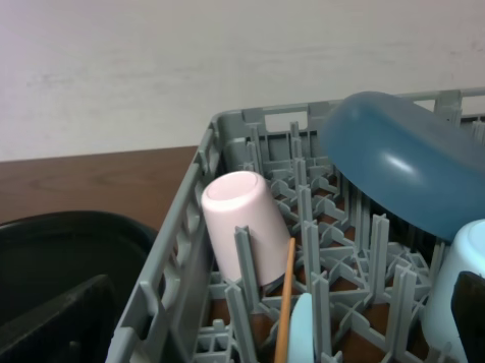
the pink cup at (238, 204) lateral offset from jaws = 1.4 inches left
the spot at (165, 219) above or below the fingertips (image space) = above
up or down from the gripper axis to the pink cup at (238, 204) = down
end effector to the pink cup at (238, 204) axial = 6.2 inches
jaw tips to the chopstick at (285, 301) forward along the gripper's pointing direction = 4.7 inches
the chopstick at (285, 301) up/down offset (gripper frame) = 4.6 inches down
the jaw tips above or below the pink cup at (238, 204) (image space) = below
